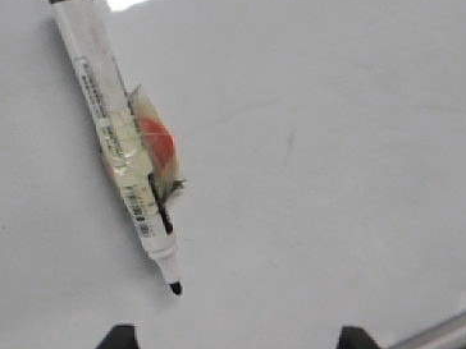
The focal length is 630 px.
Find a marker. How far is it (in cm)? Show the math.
Pixel: (80, 24)
Opposite edges: (100, 140), (138, 126)
Apparent span = sqrt((138 - 100)^2 + (140 - 126)^2) = 40 px
Actual span ≈ 1.6 cm
Depth = focal length * actual span / apparent span = 630 * 1.6 / 40 = 25.2 cm
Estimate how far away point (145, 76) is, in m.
0.264
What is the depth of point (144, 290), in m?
0.289
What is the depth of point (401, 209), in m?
0.311
